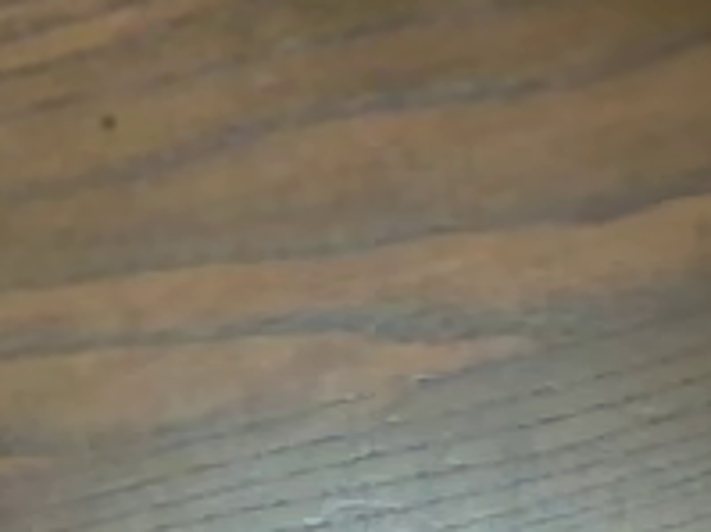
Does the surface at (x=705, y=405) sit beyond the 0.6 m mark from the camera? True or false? false
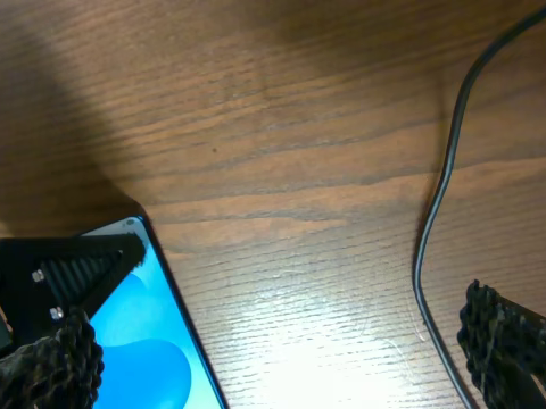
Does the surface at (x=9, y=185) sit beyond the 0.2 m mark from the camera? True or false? true
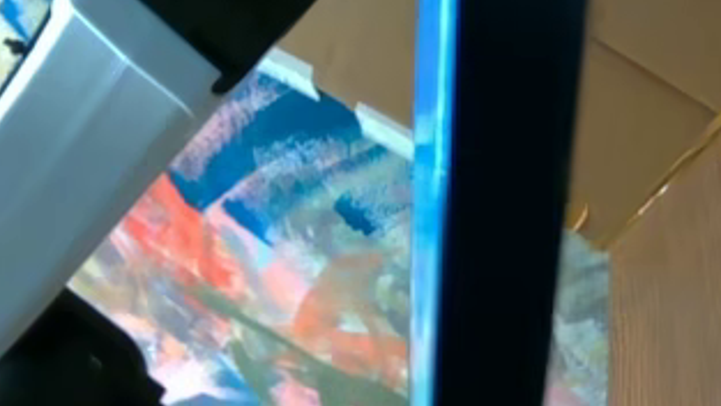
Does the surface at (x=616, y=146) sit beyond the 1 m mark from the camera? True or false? false
